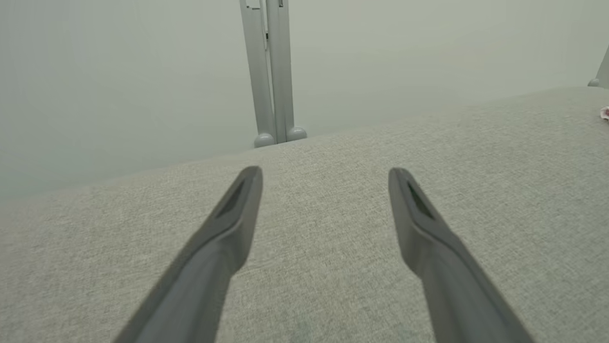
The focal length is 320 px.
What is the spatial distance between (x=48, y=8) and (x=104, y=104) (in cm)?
14.5

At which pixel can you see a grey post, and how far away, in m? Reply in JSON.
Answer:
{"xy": [267, 41], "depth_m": 0.537}

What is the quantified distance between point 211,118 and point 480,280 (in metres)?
0.557

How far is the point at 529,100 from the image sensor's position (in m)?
0.402

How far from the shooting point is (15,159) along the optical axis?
1.634 feet

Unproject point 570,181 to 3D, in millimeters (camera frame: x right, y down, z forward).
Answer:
(208, 8, 234)

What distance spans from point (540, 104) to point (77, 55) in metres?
0.649

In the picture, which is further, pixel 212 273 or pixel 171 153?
pixel 171 153

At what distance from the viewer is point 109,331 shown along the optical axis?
0.153 m

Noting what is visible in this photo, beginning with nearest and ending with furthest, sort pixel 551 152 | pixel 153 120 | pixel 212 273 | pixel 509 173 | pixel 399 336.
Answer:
pixel 212 273, pixel 399 336, pixel 509 173, pixel 551 152, pixel 153 120

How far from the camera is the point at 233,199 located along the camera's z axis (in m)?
0.090

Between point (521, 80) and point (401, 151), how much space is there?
2.322 ft

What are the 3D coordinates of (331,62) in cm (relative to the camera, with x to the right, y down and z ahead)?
(5.3, -20.9, 58.8)

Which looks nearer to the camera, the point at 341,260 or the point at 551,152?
the point at 341,260

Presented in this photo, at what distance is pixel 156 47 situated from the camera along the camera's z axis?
48.5cm

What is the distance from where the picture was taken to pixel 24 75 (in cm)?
44.7

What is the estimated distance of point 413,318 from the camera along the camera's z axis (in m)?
0.150

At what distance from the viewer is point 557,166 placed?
25.2 centimetres
